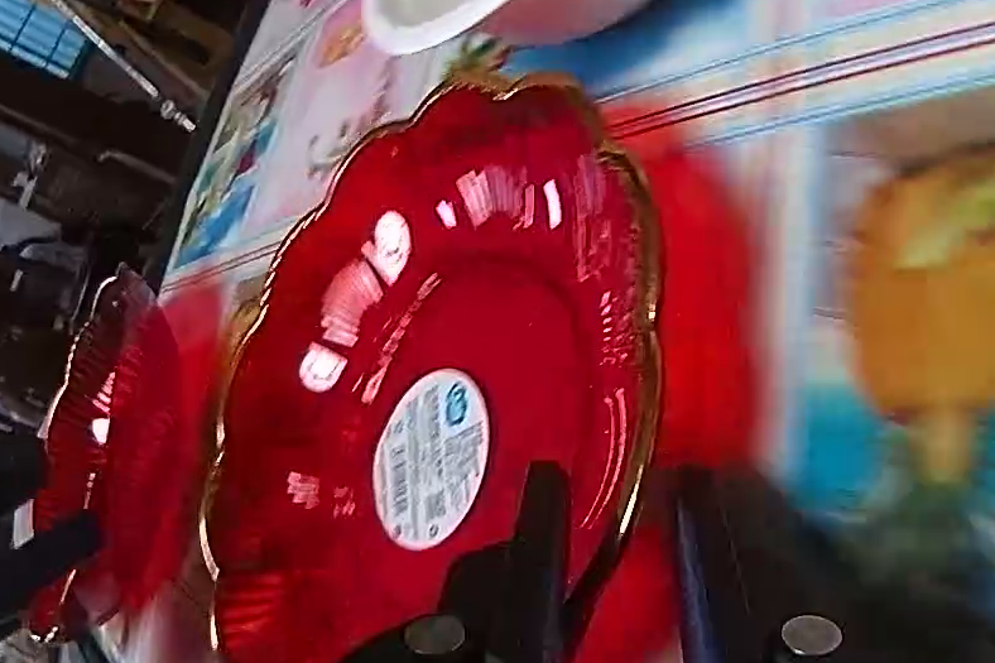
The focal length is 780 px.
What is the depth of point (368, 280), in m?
0.198
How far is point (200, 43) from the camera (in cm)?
200.5
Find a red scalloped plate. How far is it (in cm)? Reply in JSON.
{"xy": [451, 325], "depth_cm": 18.6}
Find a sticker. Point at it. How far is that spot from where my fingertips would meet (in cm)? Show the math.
Where the fingertips would meet: pixel (620, 520), depth ≈ 12.9 cm
Sticker: pixel (437, 433), depth ≈ 17.6 cm
Forward = object depth - fingertip depth = 17.6 - 12.9 = 4.7 cm
Right of the fingertips ≈ -4.2 cm
Down from the fingertips ≈ -0.7 cm
Distance = √(forward² + right² + down²) = √(4.7² + (-4.2)² + (-0.7)²) = 6.3 cm
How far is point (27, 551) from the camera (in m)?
0.215
